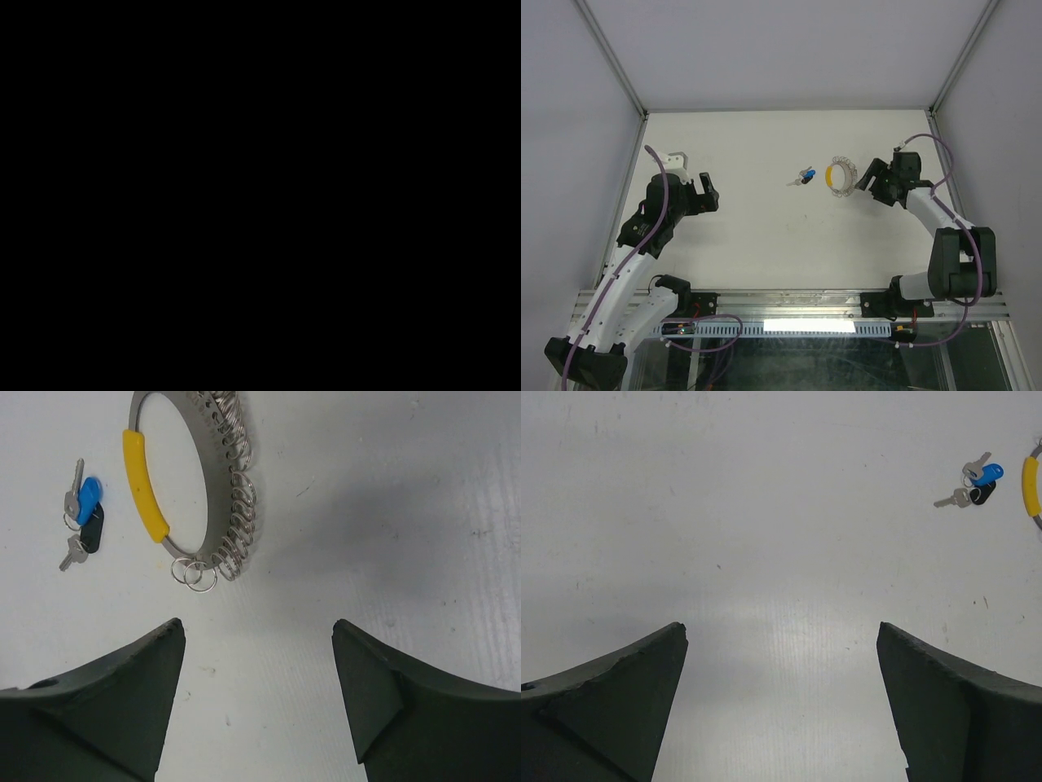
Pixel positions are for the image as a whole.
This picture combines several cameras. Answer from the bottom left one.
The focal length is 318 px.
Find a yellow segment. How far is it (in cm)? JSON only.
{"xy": [144, 484], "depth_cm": 23.0}
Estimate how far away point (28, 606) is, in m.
0.364
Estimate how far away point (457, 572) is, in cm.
15.7
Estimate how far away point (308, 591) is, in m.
0.197
